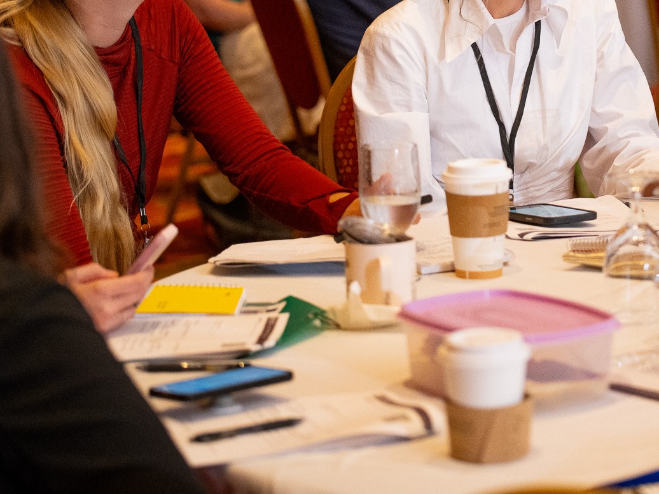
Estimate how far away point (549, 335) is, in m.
2.670
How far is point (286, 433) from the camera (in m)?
2.613
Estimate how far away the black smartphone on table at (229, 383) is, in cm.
268.7
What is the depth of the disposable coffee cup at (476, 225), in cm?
308.5
